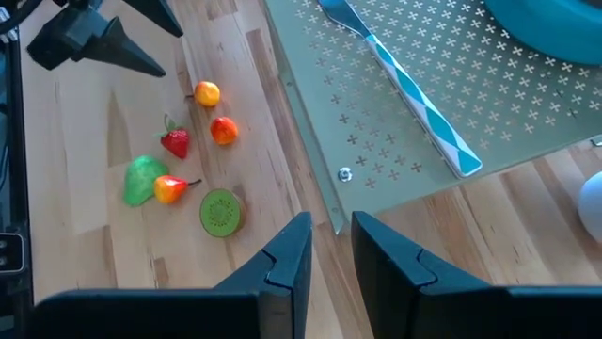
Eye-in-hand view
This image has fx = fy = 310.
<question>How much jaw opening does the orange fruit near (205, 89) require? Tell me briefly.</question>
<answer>Somewhere near 2.8 cm.</answer>
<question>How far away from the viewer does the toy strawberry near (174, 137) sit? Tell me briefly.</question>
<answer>About 34.9 cm from the camera.</answer>
